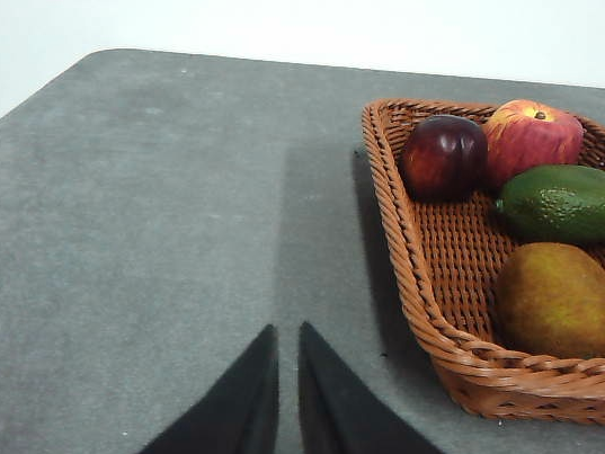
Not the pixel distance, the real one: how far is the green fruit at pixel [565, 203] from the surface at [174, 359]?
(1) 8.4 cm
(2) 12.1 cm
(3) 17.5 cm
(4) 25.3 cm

4

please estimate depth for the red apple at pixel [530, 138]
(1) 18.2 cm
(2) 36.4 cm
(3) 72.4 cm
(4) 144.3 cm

2

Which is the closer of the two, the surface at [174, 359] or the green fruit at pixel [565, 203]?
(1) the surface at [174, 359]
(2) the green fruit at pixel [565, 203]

1

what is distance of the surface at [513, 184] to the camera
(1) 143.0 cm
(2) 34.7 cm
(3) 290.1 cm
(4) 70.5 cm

2

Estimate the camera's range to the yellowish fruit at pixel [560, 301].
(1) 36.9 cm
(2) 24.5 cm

2

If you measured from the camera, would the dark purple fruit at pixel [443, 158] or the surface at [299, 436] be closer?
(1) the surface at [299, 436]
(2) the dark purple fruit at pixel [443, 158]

1

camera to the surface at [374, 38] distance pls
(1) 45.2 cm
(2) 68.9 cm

2

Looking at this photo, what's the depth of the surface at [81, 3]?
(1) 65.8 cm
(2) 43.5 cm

1

